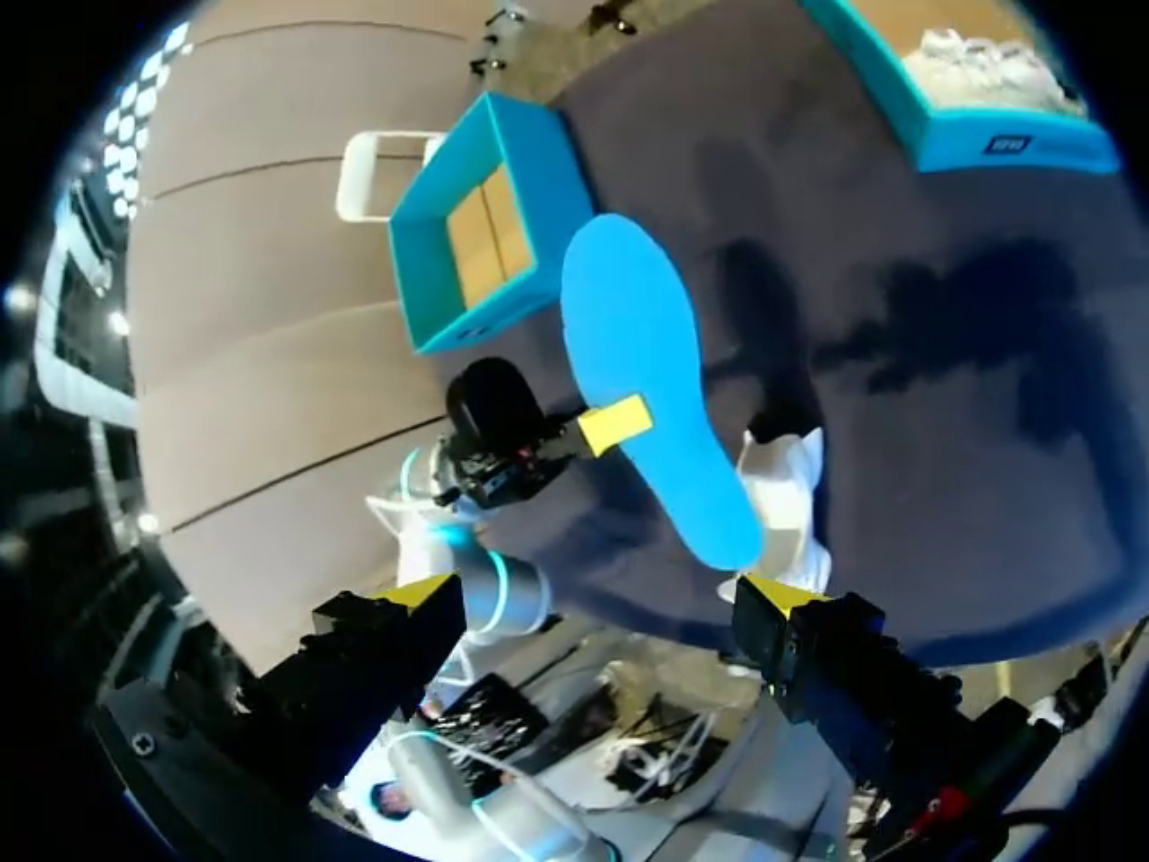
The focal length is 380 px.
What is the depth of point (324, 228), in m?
1.171
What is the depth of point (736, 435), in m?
0.448
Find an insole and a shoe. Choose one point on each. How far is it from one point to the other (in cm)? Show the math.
Insole: pixel (656, 395), depth ≈ 22.2 cm
Shoe: pixel (790, 496), depth ≈ 33.1 cm
Difference in the image plane ≈ 17.1 cm
Depth difference = 33.1 − 22.2 = 10.9 cm
Total distance = √(difference in the image plane² + depth difference²) = √(17.1² + 10.9²) = 20.3 cm
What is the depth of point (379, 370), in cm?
149.3
